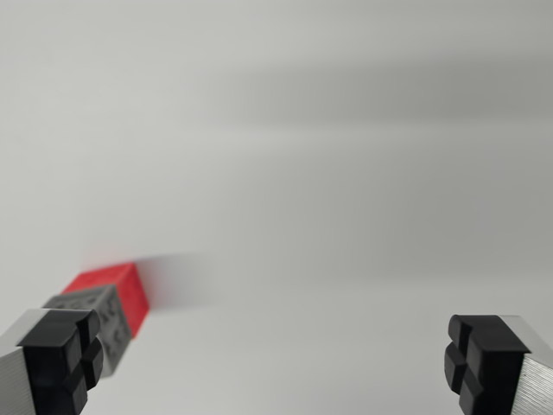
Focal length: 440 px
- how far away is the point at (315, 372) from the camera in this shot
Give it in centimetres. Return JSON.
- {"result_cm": 46.9}
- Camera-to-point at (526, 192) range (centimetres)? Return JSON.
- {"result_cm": 42.1}
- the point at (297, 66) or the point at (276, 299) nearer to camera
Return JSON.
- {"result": "point at (297, 66)"}
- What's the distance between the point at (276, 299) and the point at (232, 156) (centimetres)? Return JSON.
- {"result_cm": 15.2}
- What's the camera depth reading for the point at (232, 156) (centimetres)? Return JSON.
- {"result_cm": 40.3}
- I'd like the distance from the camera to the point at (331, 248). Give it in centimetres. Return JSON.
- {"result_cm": 43.0}
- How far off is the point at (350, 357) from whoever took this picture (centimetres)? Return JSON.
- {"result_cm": 46.5}
